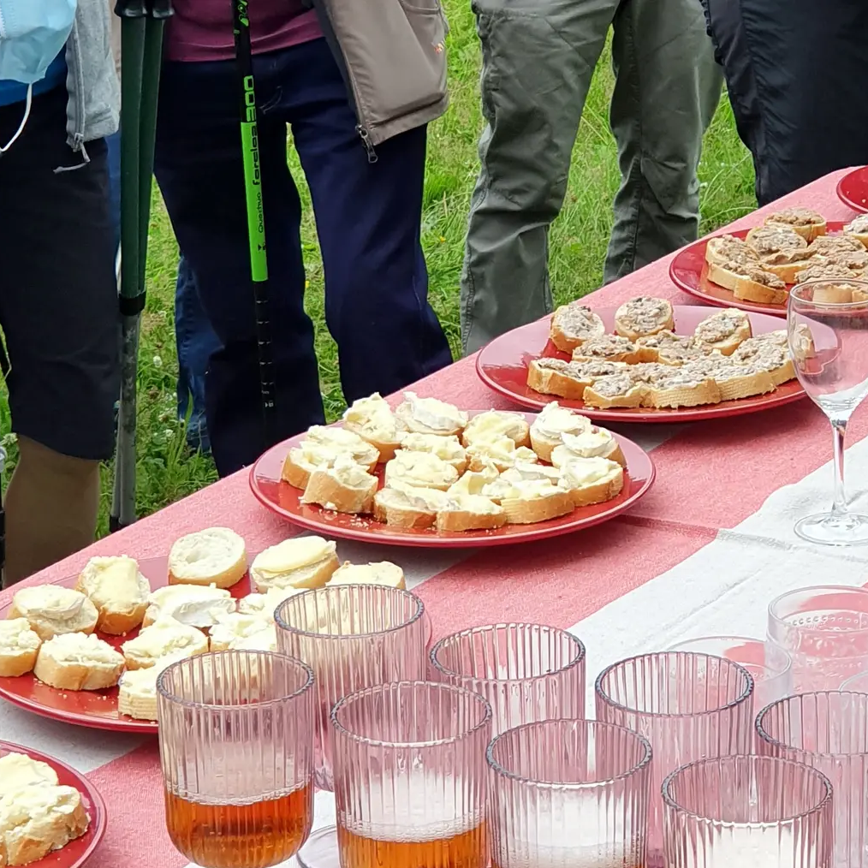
Looking at this picture, how long is the red oval plate at pixel 432,538?
(1) 15 centimeters
(2) 5 centimeters
(3) 9 centimeters
(4) 26 centimeters
Answer:
(4) 26 centimeters
The empty wine glass at pixel 838,382 or the glass with amber drink at pixel 411,793, farther from camera?
(1) the empty wine glass
(2) the glass with amber drink
Answer:
(1) the empty wine glass
Is the clear glass tumbler at pixel 348,667 or is the red oval plate at pixel 432,538 the farther one from the camera?
(1) the red oval plate
(2) the clear glass tumbler
Answer:
(1) the red oval plate
